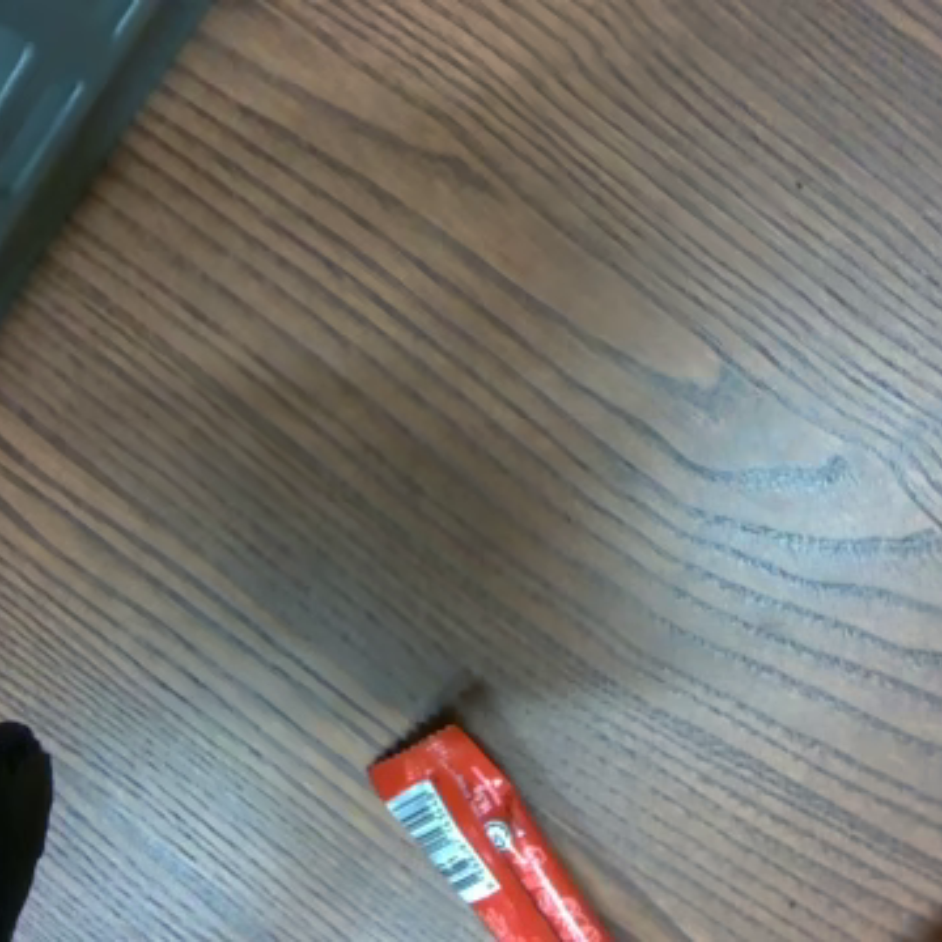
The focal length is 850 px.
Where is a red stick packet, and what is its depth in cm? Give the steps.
Location: (440, 783)
Opposite edges: (450, 885), (529, 820)
Apparent span = sqrt((529 - 450)^2 + (885 - 820)^2) = 102 px
True span ≈ 2.6 cm
Distance from the camera = focal length * true span / apparent span = 850 * 2.6 / 102 = 21.7 cm
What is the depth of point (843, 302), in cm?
21.4
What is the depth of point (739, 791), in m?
0.226
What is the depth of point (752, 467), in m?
0.219
